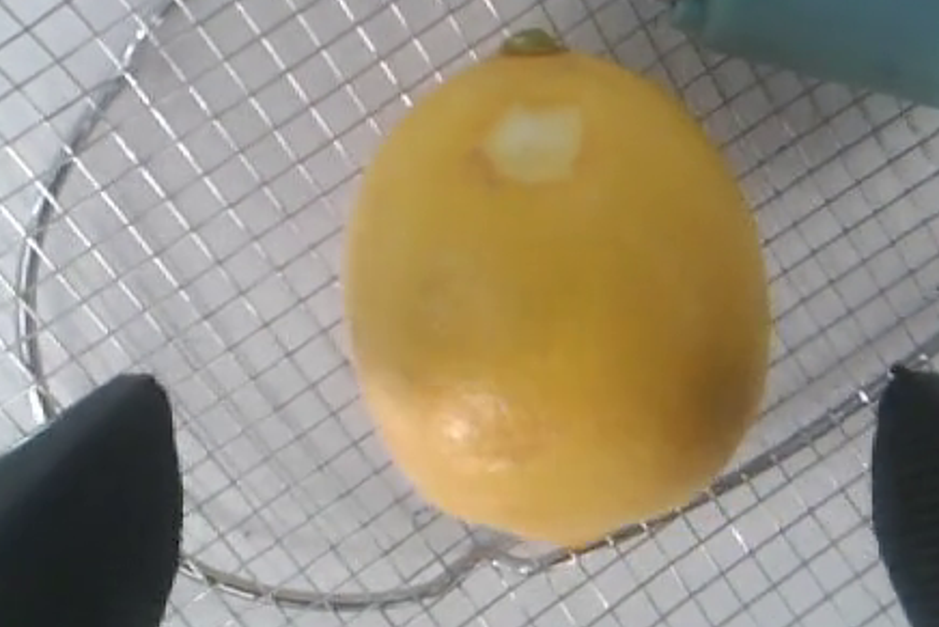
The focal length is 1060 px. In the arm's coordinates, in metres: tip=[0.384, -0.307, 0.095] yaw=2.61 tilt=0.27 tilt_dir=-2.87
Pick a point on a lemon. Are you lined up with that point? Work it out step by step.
Lemon: at (556, 311)
Where the gripper would land: (526, 445)
Gap right in the image: about 0.003 m
Gap up in the image: about 0.016 m
Image right, in the arm's axes = (cos(yaw), sin(yaw)) = (cos(2.61), sin(2.61)) = (-0.862, 0.507)
Image up, in the arm's axes = (-sin(yaw), cos(yaw)) = (-0.507, -0.862)
Move = gap right * image right + gap up * image up = 0.003 * (-0.862, 0.507) + 0.016 * (-0.507, -0.862) = (-0.011, -0.012) m
New position = tip + move = (0.384, -0.307) + (-0.011, -0.012) = (0.373, -0.319) m
Distance to move = sqrt((-0.011)^2 + (-0.012)^2) = 0.016 m
Lined up (within 0.02 m)? 0.016 < 0.02, so yes
